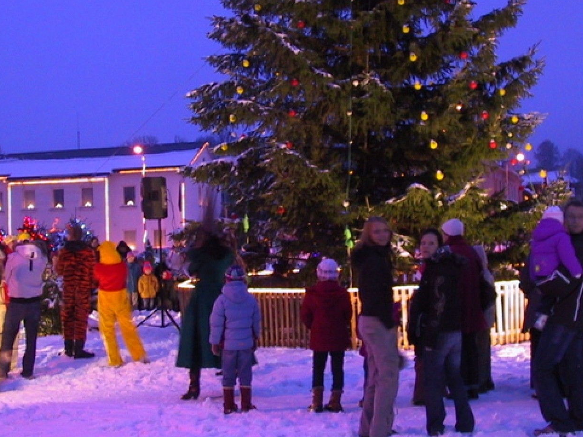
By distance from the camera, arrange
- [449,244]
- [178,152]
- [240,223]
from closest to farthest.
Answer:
[449,244]
[240,223]
[178,152]

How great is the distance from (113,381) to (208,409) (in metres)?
2.69

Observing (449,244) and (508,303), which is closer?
(449,244)

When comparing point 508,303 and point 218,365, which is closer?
point 218,365

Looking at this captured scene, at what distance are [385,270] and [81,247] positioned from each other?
7288 millimetres

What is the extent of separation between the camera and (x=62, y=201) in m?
54.9

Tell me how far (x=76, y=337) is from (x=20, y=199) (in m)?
44.7

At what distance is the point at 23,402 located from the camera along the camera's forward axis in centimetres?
1025

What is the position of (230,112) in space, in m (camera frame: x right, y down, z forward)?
(-1.11, -1.91, 15.35)

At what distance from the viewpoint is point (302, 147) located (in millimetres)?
15197

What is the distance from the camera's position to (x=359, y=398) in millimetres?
9671

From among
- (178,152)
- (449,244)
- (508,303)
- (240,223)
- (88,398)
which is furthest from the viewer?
(178,152)

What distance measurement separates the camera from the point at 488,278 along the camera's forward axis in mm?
8865

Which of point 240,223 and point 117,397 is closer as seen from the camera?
point 117,397

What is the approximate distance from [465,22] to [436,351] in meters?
8.54

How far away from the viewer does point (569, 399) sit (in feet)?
23.4

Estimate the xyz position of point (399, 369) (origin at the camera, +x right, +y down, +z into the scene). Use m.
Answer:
(0.93, 1.30, 7.40)

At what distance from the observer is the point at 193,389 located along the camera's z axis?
10026mm

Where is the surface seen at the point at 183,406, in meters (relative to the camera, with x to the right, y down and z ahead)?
(-1.18, 2.05, 9.49)

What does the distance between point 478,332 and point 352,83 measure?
20.7 ft

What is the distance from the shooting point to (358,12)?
1473 cm

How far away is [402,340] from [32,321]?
5567 millimetres

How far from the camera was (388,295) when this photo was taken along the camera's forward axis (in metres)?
7.32
